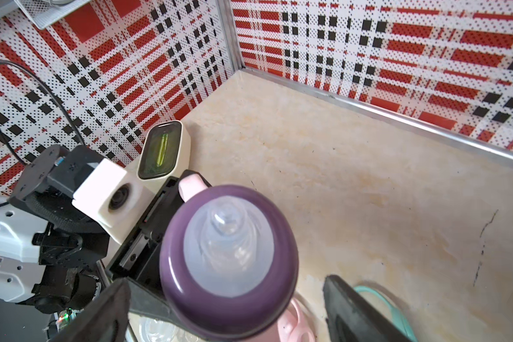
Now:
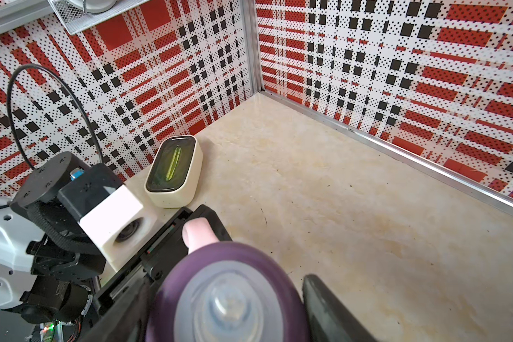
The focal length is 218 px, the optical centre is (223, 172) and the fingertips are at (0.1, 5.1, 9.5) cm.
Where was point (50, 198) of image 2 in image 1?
[45, 188]
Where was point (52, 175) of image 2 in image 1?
[44, 167]
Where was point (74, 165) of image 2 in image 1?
[62, 155]
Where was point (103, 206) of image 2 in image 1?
[90, 179]
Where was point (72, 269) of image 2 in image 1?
[77, 254]
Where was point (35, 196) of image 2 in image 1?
[31, 188]
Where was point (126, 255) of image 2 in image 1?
[125, 224]
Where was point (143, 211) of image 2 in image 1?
[129, 177]
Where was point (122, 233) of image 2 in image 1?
[114, 200]
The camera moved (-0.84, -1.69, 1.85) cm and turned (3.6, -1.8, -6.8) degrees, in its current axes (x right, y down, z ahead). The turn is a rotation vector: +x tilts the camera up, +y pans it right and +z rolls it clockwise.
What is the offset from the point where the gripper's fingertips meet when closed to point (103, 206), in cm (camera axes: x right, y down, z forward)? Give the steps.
In image 1: (90, 179)
Lens distortion: small
Corrected for the turn = (90, 179) rotated by (-3.6, 1.8, 6.8) degrees = (98, 177)
Shift in y = 177 - 206 = -29 px
Pixels from centre = 177 - 172 = 5 px
Depth = (focal length * move down - pixels from centre * move ahead) / shift = (218 * (-1.69) - 5 * 1.85) / (-29) = (-368.42 - 9.25) / (-29) = -377.67 / (-29) = 13.0 cm
Right of the camera = (x - centre x) * depth / focal length = (103 - 223) * 13.0 / 218 = -7.2 cm
Down from the camera = (y - centre y) * depth / focal length = (206 - 172) * 13.0 / 218 = 2.0 cm
Offset = (right, down, depth) - fingertips = (-7.2, 2.0, 13.0) - (0.1, 5.1, 9.5) = (-7.3, -3.1, 3.5) cm
Would closing now pinch that exact spot? no
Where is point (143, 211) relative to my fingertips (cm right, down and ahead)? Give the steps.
In image 1: (129, 177)
Lens distortion: small
Corrected for the turn = (129, 177) rotated by (-3.6, 1.8, 6.8) degrees = (136, 180)
Shift in y = 180 - 211 = -31 px
Pixels from centre = 180 - 172 = 8 px
Depth = (focal length * move down - pixels from centre * move ahead) / shift = (218 * (-1.69) - 8 * 1.85) / (-31) = (-368.42 - 14.8) / (-31) = -383.22 / (-31) = 12.4 cm
Right of the camera = (x - centre x) * depth / focal length = (143 - 223) * 12.4 / 218 = -4.6 cm
Down from the camera = (y - centre y) * depth / focal length = (211 - 172) * 12.4 / 218 = 2.2 cm
Offset = (right, down, depth) - fingertips = (-4.6, 2.2, 12.4) - (0.1, 5.1, 9.5) = (-4.7, -2.9, 2.9) cm
Would closing now pinch that exact spot? no
